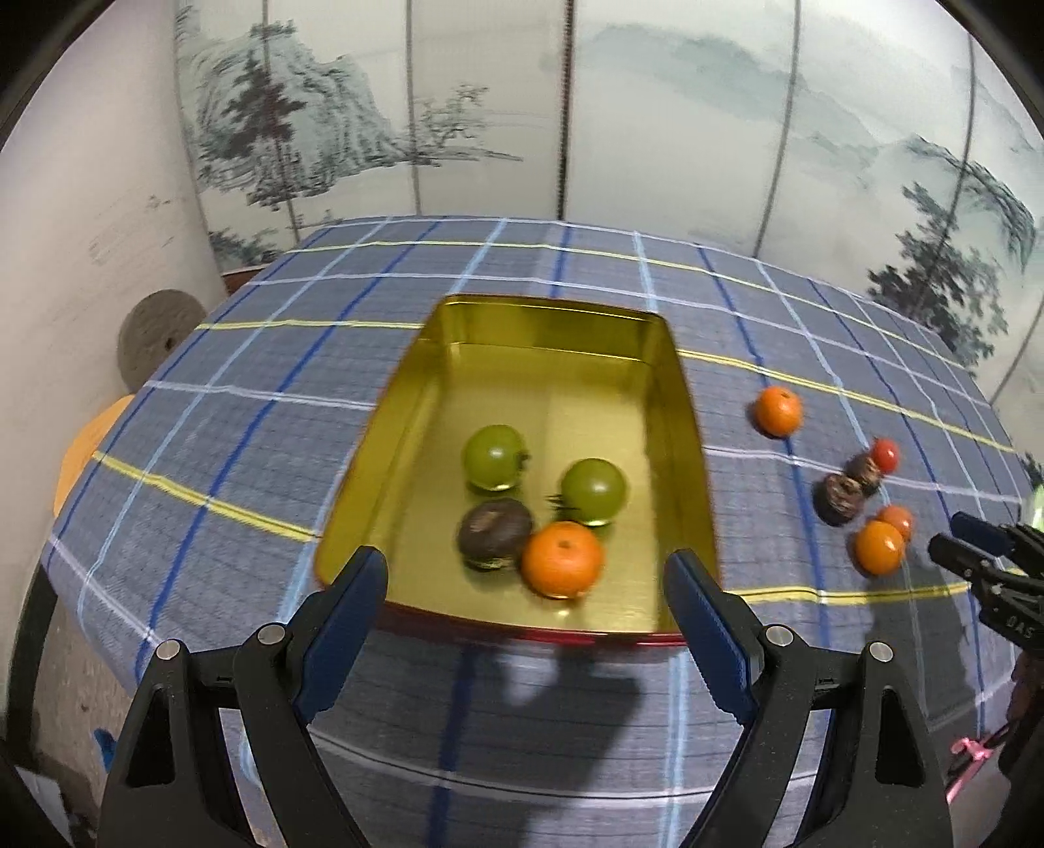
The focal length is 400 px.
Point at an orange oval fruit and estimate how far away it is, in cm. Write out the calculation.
Location: (563, 558)
Edge pixels: (526, 546), (600, 574)
Apparent span = √((600 − 526)² + (574 − 546)²) = 79 px
Actual span ≈ 3.7 cm
Distance from the camera = focal length × actual span ÷ apparent span = 400 × 3.7 ÷ 79 = 18.7 cm
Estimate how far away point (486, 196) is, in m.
0.912
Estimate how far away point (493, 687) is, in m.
0.163
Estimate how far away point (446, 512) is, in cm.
22.6
